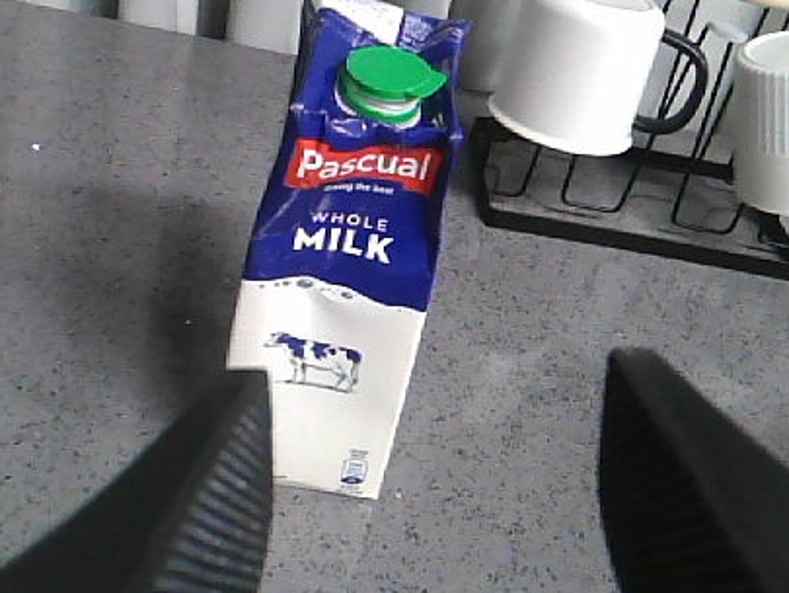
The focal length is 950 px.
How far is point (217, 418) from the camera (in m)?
0.101
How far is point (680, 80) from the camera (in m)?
0.616
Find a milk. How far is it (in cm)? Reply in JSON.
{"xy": [343, 264], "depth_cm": 35.9}
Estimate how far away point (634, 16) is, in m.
0.552
